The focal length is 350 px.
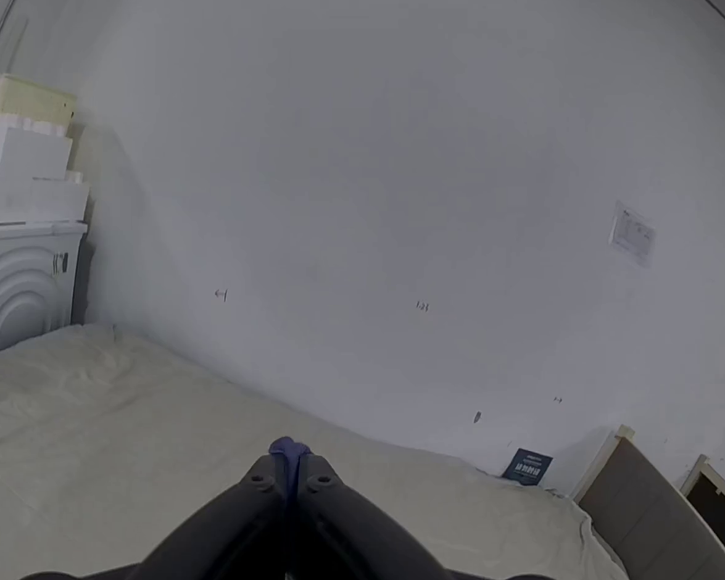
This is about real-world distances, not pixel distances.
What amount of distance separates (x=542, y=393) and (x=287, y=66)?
1.40m

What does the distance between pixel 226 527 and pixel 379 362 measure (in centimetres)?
107.3

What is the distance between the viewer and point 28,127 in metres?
0.64

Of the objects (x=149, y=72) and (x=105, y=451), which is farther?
(x=149, y=72)

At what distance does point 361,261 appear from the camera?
1084 mm

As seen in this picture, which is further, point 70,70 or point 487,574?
point 70,70

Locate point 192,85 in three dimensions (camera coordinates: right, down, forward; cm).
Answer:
(-57.5, -76.0, 102.7)

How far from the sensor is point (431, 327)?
1.10m

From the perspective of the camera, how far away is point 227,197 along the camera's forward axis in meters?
1.08

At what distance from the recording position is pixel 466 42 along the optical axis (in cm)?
96.4

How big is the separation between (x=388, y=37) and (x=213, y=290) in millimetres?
1055

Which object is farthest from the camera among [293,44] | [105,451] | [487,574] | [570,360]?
[570,360]

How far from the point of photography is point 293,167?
41.55 inches

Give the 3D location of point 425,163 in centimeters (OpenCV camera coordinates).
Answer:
(20.3, -38.5, 103.5)

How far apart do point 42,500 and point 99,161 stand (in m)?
1.28

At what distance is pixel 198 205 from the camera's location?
3.565ft

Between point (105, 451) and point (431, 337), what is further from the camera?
point (431, 337)

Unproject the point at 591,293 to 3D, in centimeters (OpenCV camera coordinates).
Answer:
(78.8, 0.3, 105.4)

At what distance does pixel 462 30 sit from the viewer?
0.96 meters

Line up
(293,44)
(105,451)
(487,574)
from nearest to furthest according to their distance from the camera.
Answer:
(105,451)
(487,574)
(293,44)

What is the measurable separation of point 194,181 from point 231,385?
2.353ft

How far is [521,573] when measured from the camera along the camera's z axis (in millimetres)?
637

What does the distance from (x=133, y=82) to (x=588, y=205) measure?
1730 millimetres
